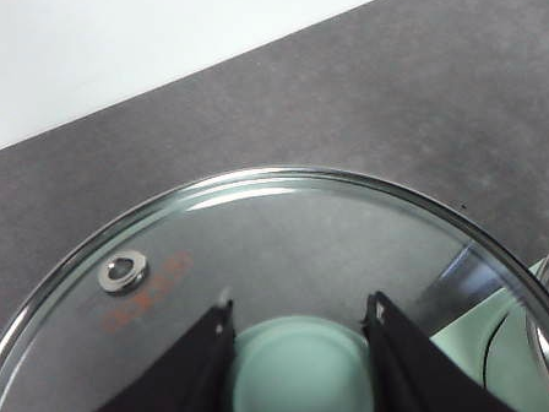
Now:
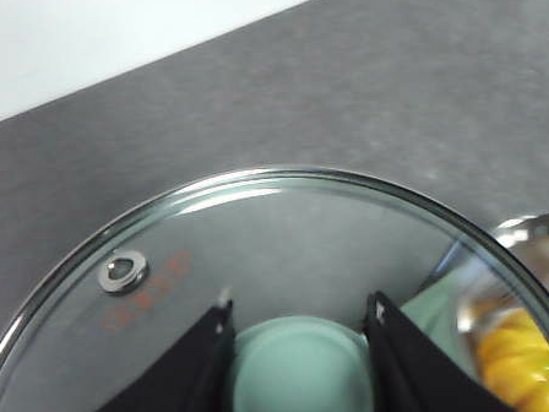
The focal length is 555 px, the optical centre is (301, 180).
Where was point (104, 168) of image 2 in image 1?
[161, 173]
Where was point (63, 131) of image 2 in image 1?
[120, 137]
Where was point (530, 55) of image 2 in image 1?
out of view
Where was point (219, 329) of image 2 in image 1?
on the gripper
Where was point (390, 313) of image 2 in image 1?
on the gripper
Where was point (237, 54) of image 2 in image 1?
[286, 61]
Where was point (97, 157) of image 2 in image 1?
[153, 162]
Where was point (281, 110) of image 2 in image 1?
[332, 117]
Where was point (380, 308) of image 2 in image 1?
on the gripper
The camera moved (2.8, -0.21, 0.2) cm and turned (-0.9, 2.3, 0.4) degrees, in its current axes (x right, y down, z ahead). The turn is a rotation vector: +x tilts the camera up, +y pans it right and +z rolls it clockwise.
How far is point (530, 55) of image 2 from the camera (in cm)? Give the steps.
Same point in image 1: out of view, so can't triangulate
Estimated depth: about 63.4 cm
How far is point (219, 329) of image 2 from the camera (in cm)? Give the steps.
Same point in image 1: it moves with the camera, so can't triangulate
Estimated depth: about 10.4 cm
